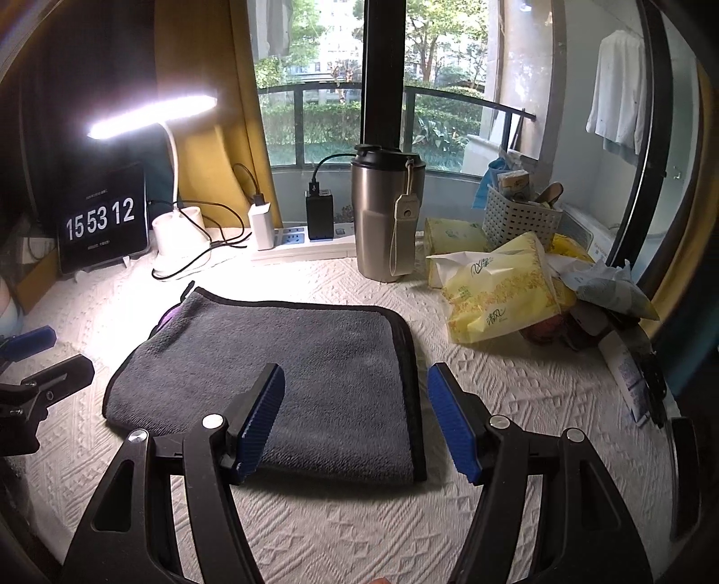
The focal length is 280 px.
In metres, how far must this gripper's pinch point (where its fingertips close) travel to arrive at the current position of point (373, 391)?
0.098

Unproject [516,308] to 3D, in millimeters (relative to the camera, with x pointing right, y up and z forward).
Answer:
(143, -13, 216)

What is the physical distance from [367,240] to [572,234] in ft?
6.851

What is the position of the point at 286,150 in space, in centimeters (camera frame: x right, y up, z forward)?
(-49.3, 101.9, 174.6)

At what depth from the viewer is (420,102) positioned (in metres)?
1.608

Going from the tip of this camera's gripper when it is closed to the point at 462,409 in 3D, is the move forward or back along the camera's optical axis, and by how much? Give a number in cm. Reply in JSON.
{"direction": "back", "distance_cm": 4.5}

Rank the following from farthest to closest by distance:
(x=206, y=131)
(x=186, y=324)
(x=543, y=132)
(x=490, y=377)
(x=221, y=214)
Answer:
1. (x=543, y=132)
2. (x=221, y=214)
3. (x=206, y=131)
4. (x=186, y=324)
5. (x=490, y=377)

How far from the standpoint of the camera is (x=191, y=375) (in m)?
0.221

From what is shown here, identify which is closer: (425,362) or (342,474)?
(342,474)

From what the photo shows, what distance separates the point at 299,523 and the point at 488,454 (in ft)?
0.502

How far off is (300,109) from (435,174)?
3.573 ft

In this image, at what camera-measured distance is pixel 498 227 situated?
35.5cm

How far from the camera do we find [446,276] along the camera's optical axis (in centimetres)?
28.5

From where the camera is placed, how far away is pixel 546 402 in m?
0.205

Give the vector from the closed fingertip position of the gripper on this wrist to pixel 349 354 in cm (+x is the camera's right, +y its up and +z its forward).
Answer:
(-0.7, -1.9, 12.2)

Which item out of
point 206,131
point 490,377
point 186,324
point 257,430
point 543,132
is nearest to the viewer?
point 257,430

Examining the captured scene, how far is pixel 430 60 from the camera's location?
63.27 inches

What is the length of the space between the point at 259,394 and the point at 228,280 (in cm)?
30.5

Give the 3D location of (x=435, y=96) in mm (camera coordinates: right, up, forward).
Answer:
(565, 1394, 1534)

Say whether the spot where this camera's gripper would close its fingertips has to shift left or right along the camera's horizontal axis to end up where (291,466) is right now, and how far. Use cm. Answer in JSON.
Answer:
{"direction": "left", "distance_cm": 4.5}

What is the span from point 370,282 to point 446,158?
6.709ft

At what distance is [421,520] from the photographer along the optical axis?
0.140 metres

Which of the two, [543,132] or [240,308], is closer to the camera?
[240,308]

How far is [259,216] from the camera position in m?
0.347

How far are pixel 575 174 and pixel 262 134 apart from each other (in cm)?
230.1

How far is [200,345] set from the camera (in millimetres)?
254
